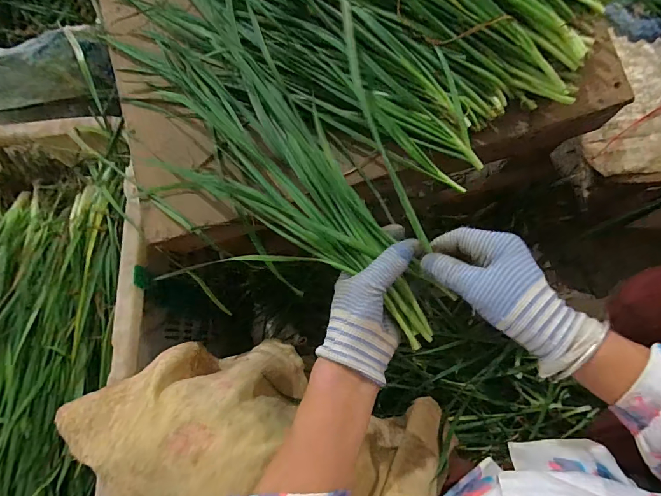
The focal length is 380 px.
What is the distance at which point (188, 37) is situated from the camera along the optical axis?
49.5 cm

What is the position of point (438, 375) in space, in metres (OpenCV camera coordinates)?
(0.178, 0.208, 0.594)

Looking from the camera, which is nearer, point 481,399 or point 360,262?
point 360,262

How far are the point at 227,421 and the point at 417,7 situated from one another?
1.478 feet

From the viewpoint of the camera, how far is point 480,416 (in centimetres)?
60.6

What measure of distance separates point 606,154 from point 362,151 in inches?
13.45

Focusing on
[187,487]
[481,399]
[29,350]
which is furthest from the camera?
[481,399]

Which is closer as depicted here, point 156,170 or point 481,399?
point 156,170

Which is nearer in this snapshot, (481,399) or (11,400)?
(11,400)

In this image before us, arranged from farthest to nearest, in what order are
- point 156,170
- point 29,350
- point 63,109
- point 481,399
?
1. point 63,109
2. point 481,399
3. point 29,350
4. point 156,170

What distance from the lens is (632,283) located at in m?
0.474

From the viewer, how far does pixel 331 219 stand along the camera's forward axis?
14.33 inches

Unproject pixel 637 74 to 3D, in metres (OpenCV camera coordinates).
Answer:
(0.432, -0.243, 0.498)

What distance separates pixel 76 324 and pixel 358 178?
424mm

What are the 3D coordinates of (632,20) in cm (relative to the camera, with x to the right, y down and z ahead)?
(43.6, -32.7, 51.2)

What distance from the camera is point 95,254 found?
552 mm

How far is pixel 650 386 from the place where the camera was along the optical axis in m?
0.242

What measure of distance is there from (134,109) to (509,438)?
0.741 metres

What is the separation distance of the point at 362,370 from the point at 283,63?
348 mm

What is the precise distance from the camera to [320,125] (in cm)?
41.8

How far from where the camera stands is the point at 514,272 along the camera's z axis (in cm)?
28.7

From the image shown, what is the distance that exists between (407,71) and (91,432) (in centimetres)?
45.4

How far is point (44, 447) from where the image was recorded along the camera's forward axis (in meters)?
0.478
